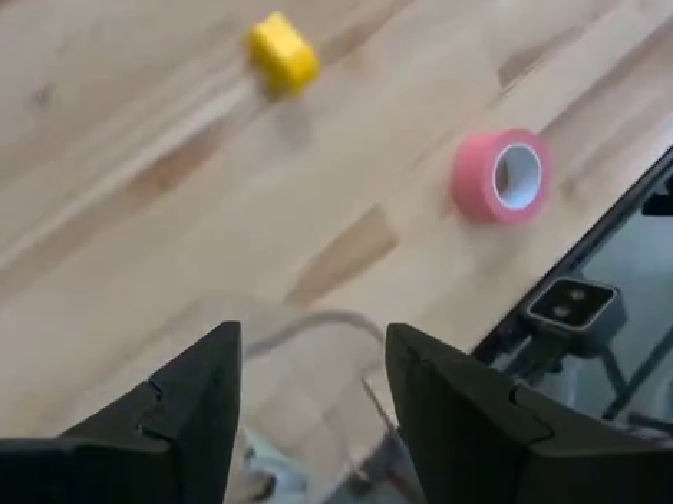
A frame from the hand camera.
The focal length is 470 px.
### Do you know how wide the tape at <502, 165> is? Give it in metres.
0.066 metres

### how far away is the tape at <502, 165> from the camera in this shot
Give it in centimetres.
31.8 centimetres

